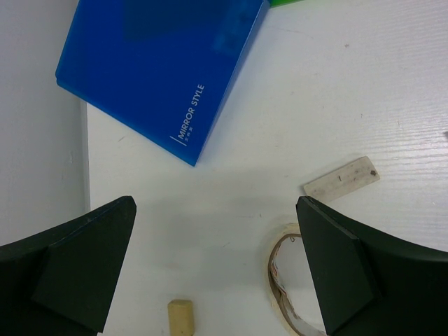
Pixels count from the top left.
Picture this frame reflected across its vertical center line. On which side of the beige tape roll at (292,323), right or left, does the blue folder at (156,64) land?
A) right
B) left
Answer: A
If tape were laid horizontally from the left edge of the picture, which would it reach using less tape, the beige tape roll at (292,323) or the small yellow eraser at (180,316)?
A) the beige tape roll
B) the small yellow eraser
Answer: B
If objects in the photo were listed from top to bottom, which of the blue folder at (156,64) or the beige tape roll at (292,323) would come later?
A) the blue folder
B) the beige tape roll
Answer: B
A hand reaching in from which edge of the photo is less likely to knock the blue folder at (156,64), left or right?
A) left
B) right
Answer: B
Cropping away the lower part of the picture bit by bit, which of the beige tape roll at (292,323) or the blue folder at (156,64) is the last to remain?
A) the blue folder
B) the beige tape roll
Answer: A
